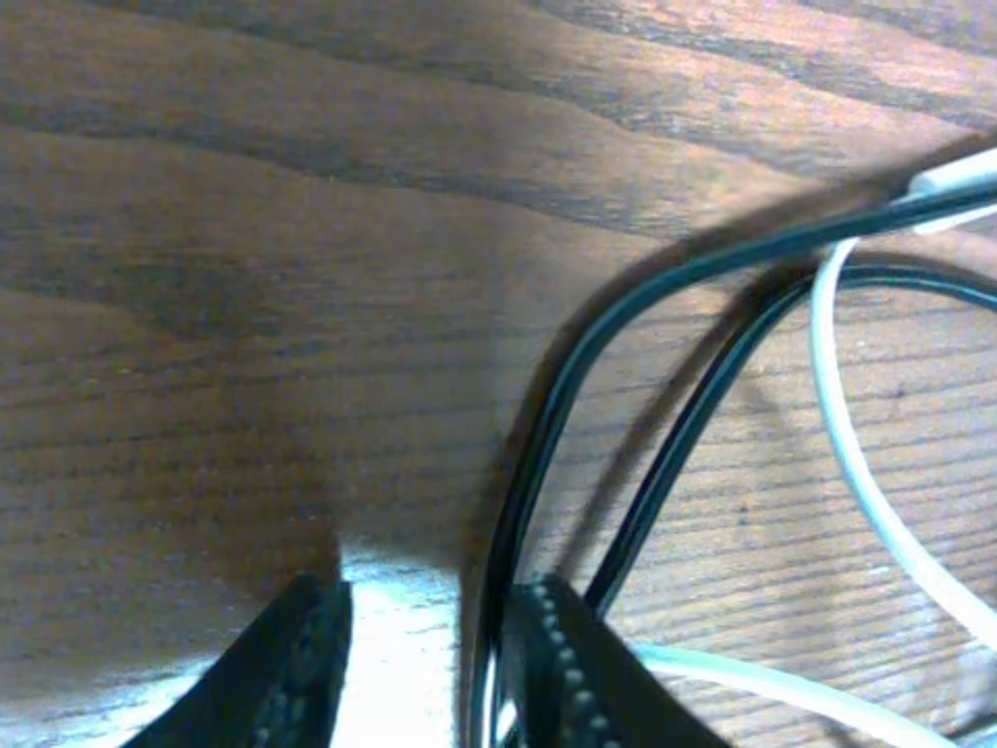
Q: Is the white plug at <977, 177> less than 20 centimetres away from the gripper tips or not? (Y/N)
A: Y
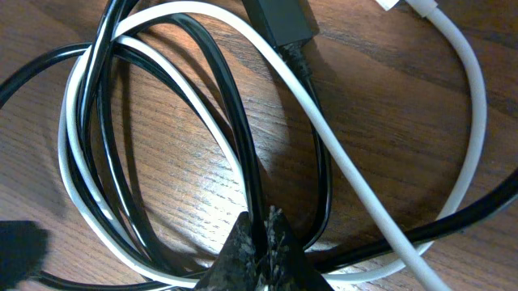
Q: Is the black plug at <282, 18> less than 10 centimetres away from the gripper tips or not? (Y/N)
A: Y
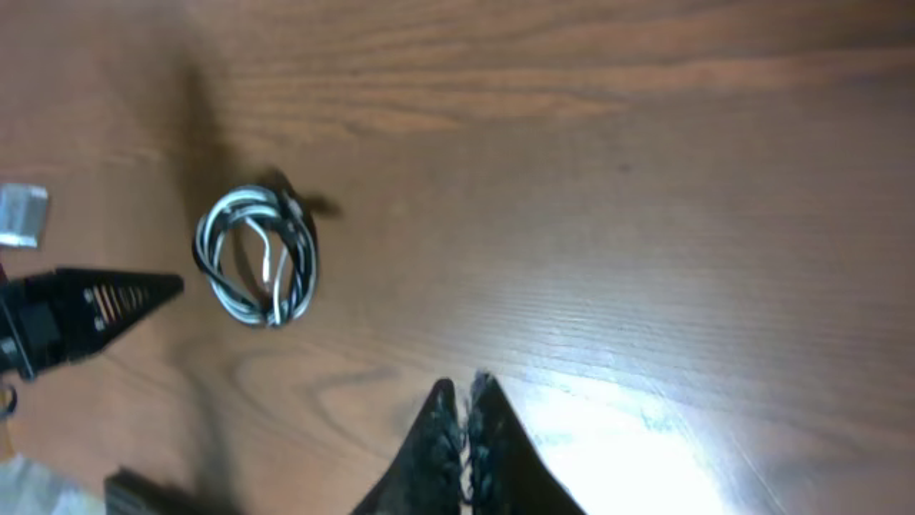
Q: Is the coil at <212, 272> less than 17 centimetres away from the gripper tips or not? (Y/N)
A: N
